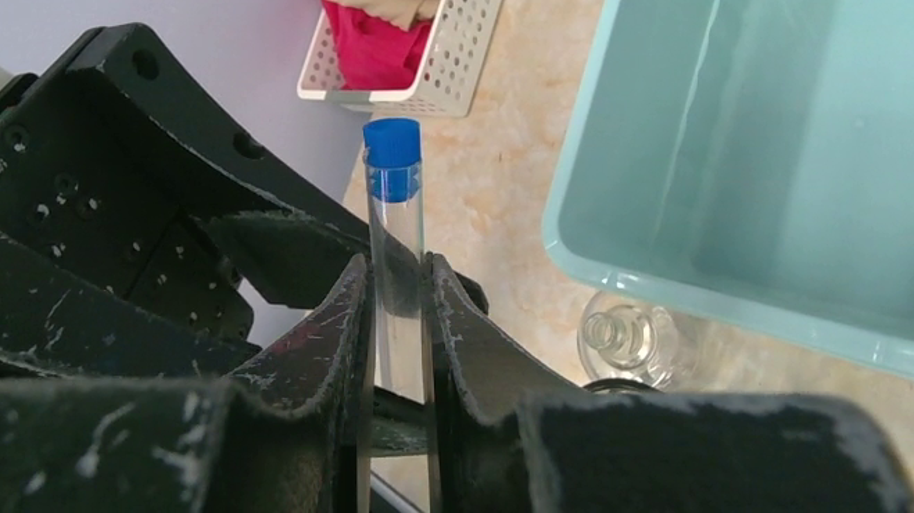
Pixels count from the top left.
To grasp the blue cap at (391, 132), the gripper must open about 1.2 cm.
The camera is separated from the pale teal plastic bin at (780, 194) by 38.4 cm.
